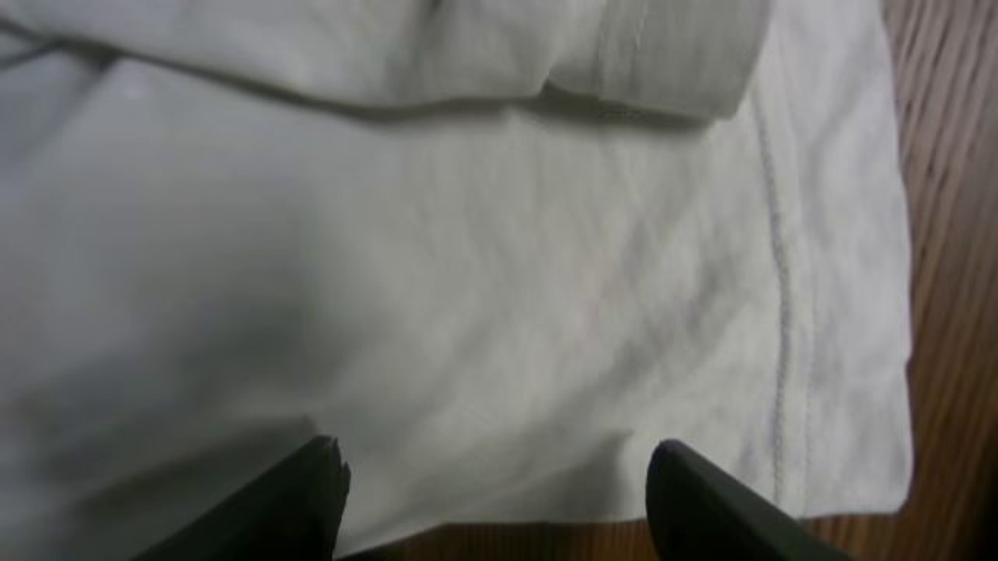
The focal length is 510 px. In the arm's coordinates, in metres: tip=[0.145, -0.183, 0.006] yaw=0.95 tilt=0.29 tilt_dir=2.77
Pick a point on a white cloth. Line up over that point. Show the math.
White cloth: at (507, 287)
Where the gripper would land: (499, 426)
Error right in the picture ≈ 0.001 m
Error up in the picture ≈ 0.031 m
Picture right, in the arm's axes = (cos(yaw), sin(yaw)) = (cos(0.95), sin(0.95)) = (0.582, 0.813)
Picture up, in the arm's axes = (-sin(yaw), cos(yaw)) = (-0.813, 0.582)
Move = error right * picture right + error up * picture up = 0.001 * (0.582, 0.813) + 0.031 * (-0.813, 0.582) = (-0.025, 0.019) m
Target = tip + move = (0.145, -0.183) + (-0.025, 0.019) = (0.120, -0.164) m
Length of the move = sqrt((-0.025)^2 + 0.019^2) = 0.031 m
Already lined up (within 0.02 m)? 0.031 >= 0.02, so no
